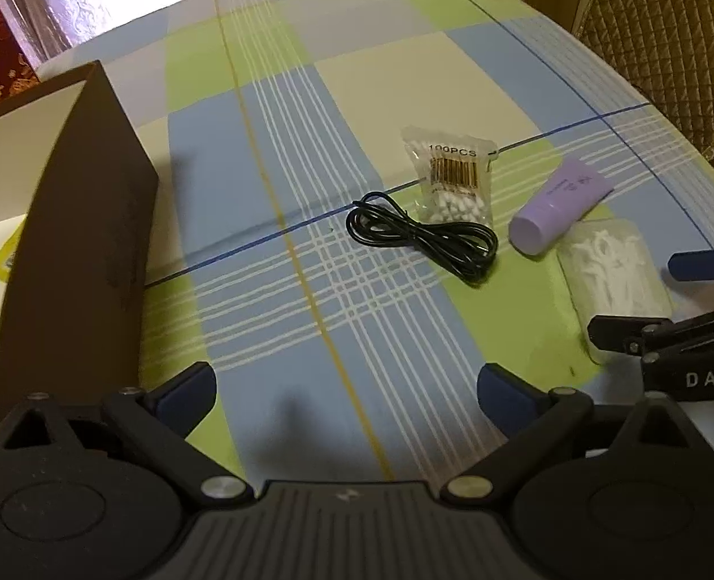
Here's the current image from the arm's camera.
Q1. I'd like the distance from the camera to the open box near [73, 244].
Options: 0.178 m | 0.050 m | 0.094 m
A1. 0.178 m

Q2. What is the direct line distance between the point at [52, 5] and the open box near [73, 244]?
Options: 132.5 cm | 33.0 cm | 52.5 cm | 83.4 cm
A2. 132.5 cm

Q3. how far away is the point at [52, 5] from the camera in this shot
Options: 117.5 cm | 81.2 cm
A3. 81.2 cm

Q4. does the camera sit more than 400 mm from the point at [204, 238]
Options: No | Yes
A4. No

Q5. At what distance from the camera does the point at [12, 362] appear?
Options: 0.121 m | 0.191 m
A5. 0.121 m

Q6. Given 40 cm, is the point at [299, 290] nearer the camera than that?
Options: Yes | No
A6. Yes

